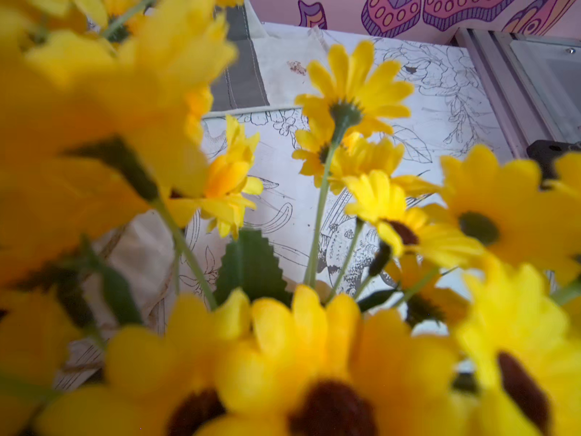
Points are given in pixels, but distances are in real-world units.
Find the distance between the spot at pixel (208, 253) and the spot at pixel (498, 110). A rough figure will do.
about 13 inches

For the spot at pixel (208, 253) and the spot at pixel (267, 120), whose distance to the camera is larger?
the spot at pixel (267, 120)

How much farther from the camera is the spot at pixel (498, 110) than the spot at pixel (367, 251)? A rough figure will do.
about 4 inches

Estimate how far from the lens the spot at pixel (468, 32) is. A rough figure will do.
about 14 inches

